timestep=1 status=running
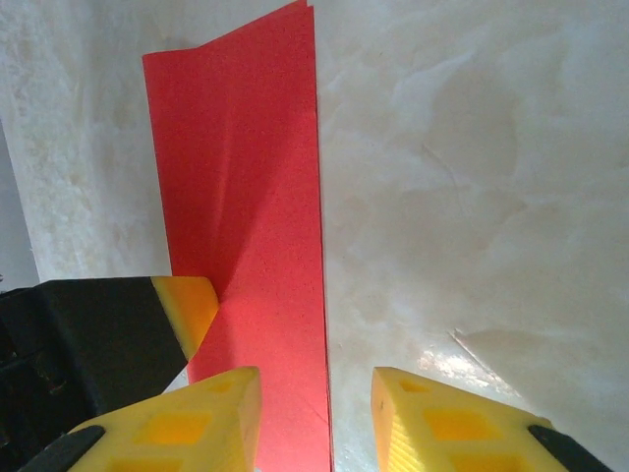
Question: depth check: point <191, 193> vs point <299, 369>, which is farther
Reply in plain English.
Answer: Farther: point <191, 193>

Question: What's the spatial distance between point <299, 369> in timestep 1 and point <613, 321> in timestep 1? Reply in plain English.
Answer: It comes to 10.6 cm.

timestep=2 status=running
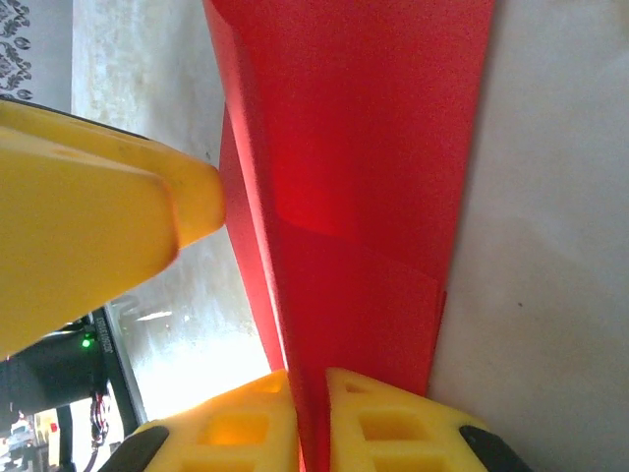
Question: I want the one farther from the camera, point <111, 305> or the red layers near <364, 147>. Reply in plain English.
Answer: The farther one is point <111, 305>.

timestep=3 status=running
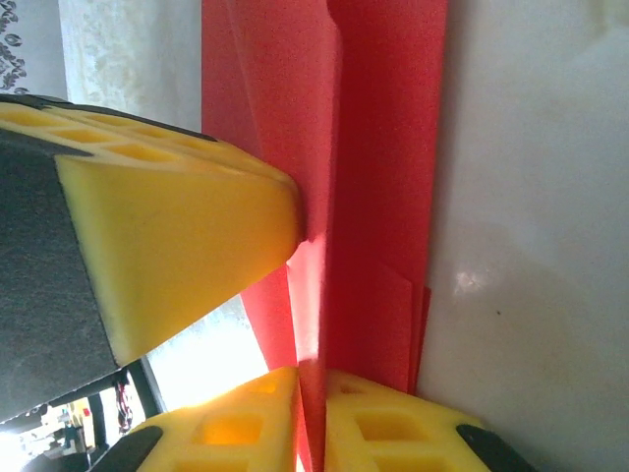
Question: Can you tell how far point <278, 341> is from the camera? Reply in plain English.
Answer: Roughly 11.2 cm from the viewpoint.

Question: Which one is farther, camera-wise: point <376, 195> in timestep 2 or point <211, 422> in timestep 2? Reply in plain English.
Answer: Point <376, 195> in timestep 2.

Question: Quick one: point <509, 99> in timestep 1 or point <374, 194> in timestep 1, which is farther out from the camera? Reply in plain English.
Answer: Point <374, 194> in timestep 1 is further.

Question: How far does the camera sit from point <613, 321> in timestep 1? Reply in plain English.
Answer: The depth is 7.6 cm.

